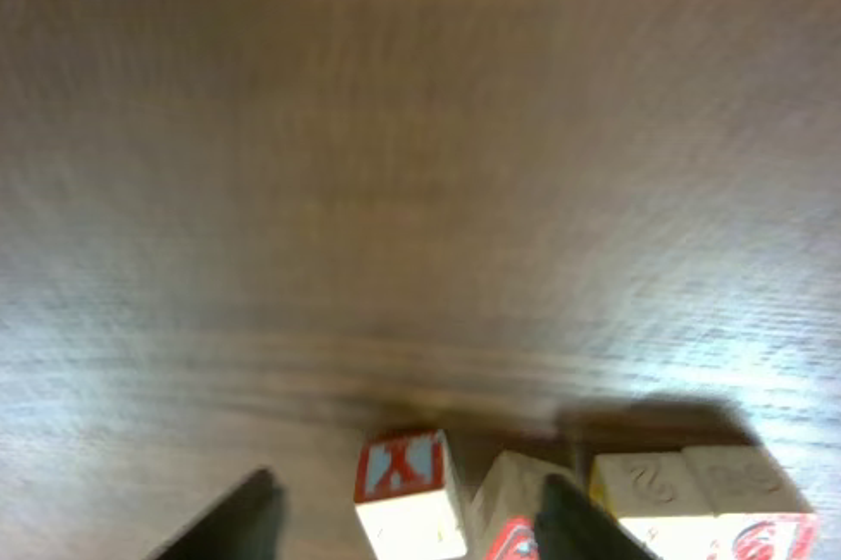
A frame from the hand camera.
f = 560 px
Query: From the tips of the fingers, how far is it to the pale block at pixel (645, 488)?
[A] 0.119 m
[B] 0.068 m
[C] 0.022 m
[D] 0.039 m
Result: [A] 0.119 m
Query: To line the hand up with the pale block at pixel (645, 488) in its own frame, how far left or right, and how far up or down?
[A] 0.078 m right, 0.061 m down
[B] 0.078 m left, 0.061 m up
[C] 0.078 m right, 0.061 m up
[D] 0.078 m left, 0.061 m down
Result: [A] 0.078 m right, 0.061 m down
